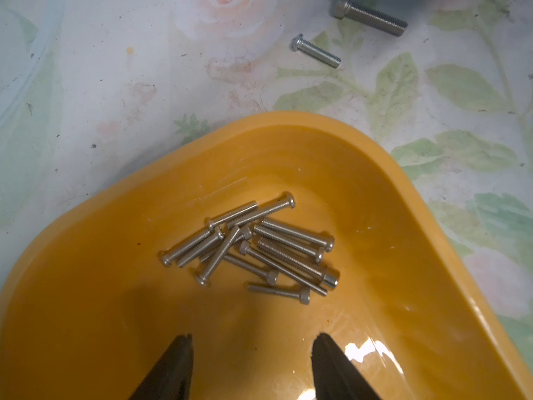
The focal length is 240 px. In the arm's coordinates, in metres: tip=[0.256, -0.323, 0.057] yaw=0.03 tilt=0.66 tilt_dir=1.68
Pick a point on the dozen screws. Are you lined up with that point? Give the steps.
Dozen screws: at (250, 248)
Going straight down, the gripper lands at: (256, 311)
Gap right in the picture ≈ -0.003 m
Gap up in the picture ≈ 0.033 m
Picture right, in the arm's axes = (cos(yaw), sin(yaw)) = (cos(0.03), sin(0.03)) = (1.000, 0.030)
Picture up, in the arm's axes = (-sin(yaw), cos(yaw)) = (-0.030, 1.000)
Move = gap right × picture right + gap up × picture up = -0.003 × (1.000, 0.030) + 0.033 × (-0.030, 1.000) = (-0.004, 0.033) m
New position = tip + move = (0.256, -0.323) + (-0.004, 0.033) = (0.252, -0.290) m
Distance to move = √((-0.004)² + 0.033²) = 0.033 m
Lined up (within 0.02 m)? 0.033 ≥ 0.02, so no
